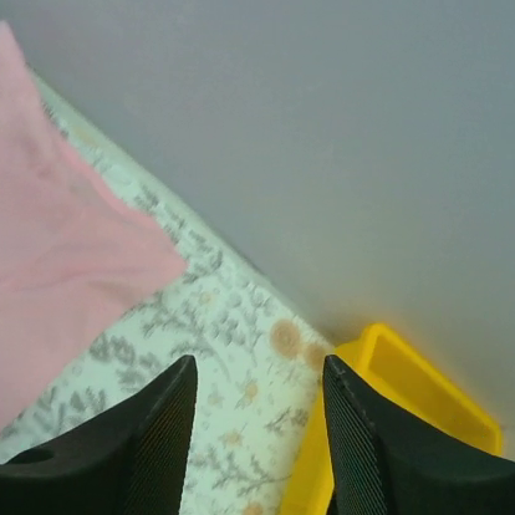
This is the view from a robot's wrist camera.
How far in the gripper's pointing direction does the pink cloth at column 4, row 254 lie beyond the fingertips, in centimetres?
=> 16.5 centimetres
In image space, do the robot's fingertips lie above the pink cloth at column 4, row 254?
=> no
